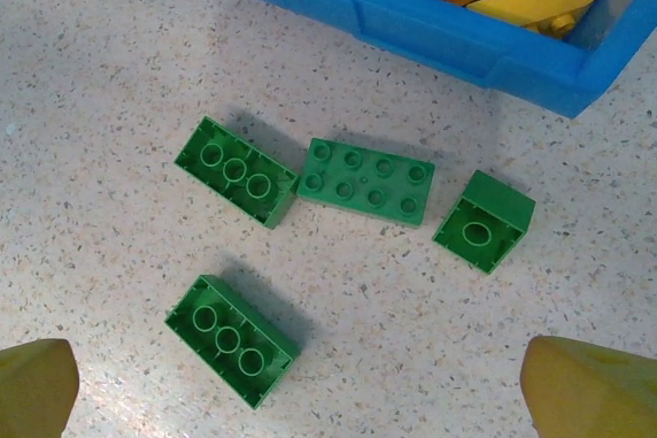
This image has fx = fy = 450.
[request] Tracing a straight line with your finger from the green lego at pixel (237, 342) toward the small green brick at pixel (379, 184), do you move left or right?
[reply] right
[request] In the camera image, is it false that the green lego at pixel (237, 342) isn't on the small green brick at pixel (379, 184)'s right?
[reply] no
